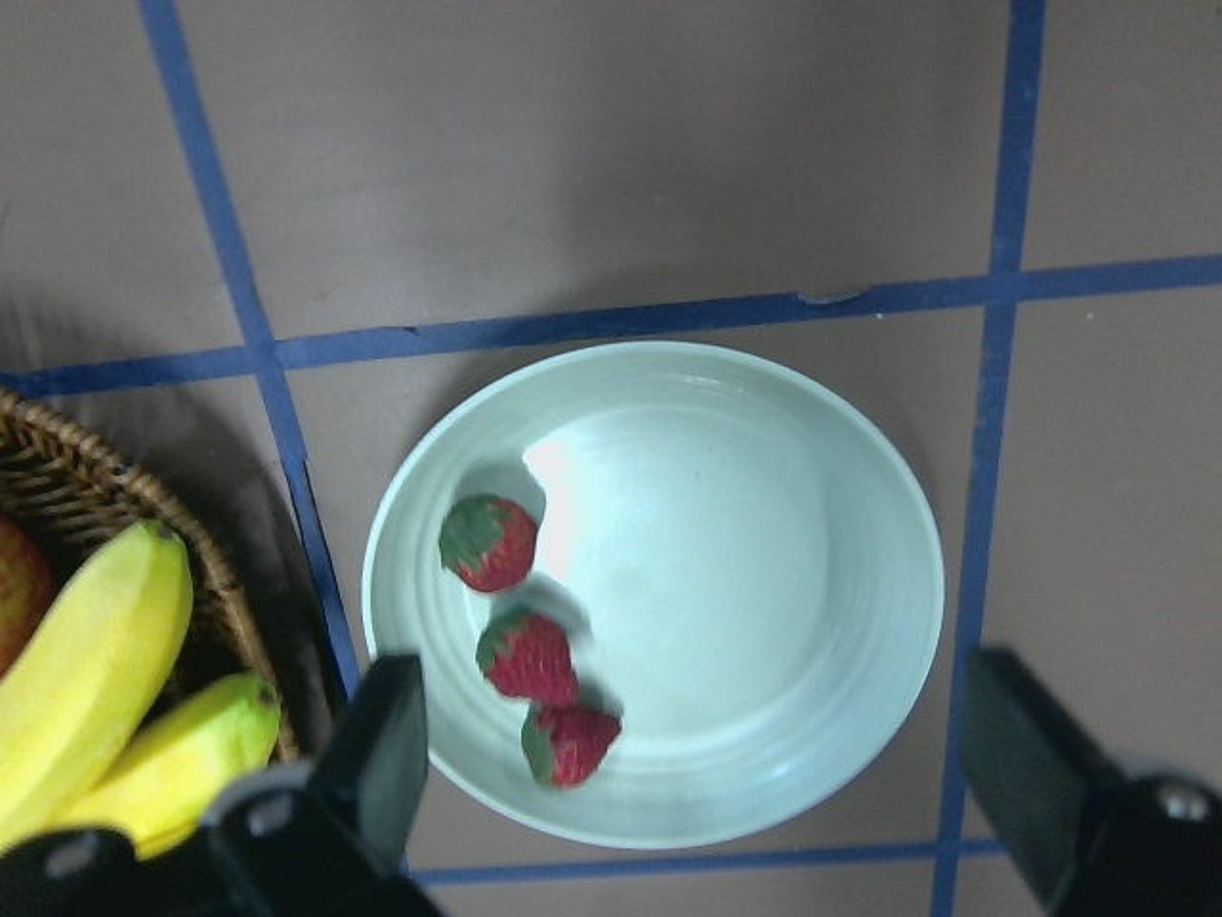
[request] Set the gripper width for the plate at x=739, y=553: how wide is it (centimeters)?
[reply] 19.4 cm
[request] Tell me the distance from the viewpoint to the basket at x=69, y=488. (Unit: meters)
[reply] 0.305 m
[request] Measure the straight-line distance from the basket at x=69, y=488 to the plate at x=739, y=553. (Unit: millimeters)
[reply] 232 mm
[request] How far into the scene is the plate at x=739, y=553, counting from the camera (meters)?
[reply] 0.313 m
